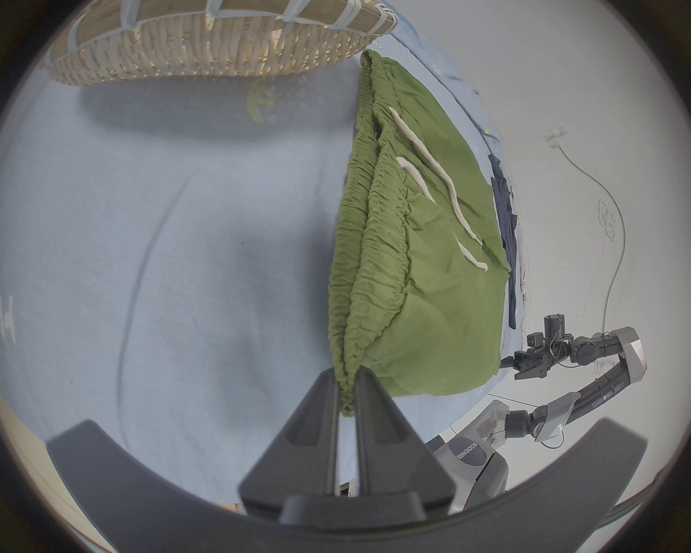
Which would the camera see as farther away: the surface at (397, 193) or the surface at (466, 160)? Use a full sentence.
In terms of distance to the camera, between the surface at (397, 193) and the surface at (466, 160) the larger belongs to the surface at (466, 160).

How far back from the lens is the surface at (194, 259)? Use a full sentence.
In camera coordinates, the surface at (194, 259) has a depth of 7.3 centimetres.

Which is closer to the camera if you compare the surface at (293, 202) and the surface at (472, 228)? Use a full sentence.
Comparing the surface at (293, 202) with the surface at (472, 228), the nearer to the camera is the surface at (293, 202).

Estimate the distance between the camera and the surface at (297, 223). Tell me briefly.
The depth of the surface at (297, 223) is 10.6 centimetres.

